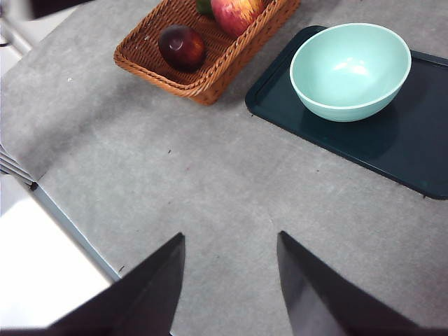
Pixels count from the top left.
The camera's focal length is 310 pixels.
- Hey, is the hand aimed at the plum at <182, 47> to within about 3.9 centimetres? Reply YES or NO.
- NO
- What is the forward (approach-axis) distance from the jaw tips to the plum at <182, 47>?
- 37.2 centimetres
